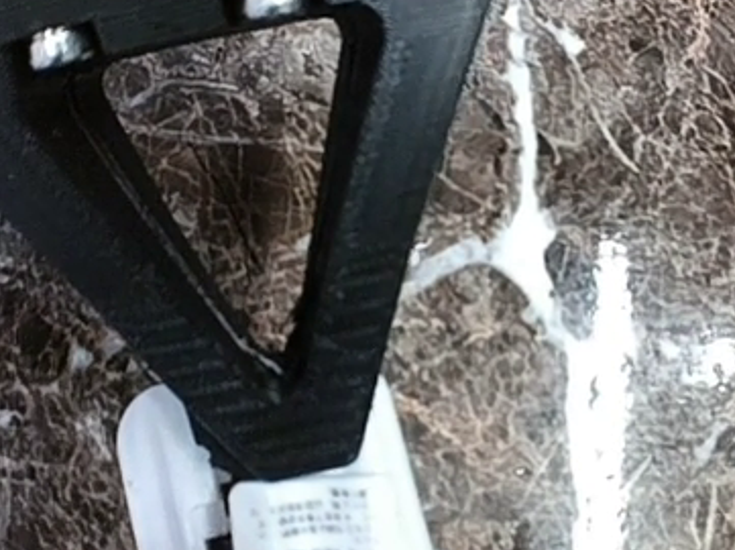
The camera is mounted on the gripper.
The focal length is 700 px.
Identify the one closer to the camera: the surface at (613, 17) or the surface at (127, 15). the surface at (127, 15)
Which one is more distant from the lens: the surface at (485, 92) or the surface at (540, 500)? the surface at (485, 92)
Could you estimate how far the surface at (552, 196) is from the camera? approx. 147 mm
